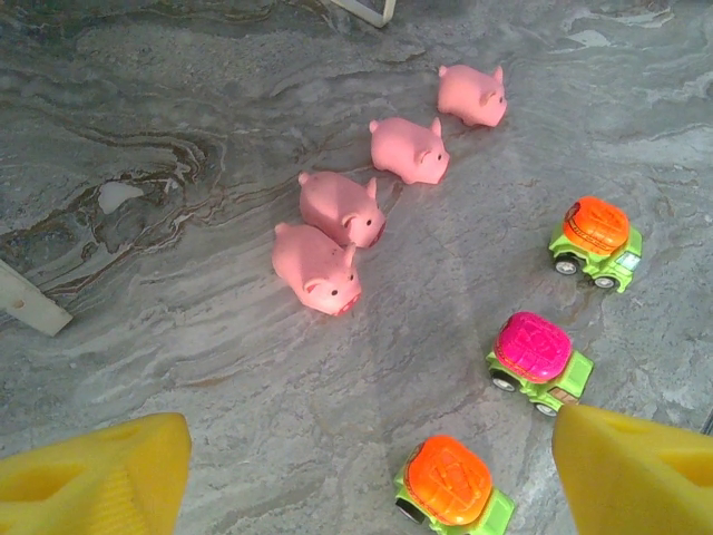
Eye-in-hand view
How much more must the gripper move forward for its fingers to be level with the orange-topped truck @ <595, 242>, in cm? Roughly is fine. Roughly 14 centimeters
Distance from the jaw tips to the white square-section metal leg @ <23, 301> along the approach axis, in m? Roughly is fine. Roughly 0.07 meters
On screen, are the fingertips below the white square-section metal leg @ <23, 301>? Yes
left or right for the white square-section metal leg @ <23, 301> Left
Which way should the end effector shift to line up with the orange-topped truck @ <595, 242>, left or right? Right
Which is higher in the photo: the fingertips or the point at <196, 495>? The fingertips
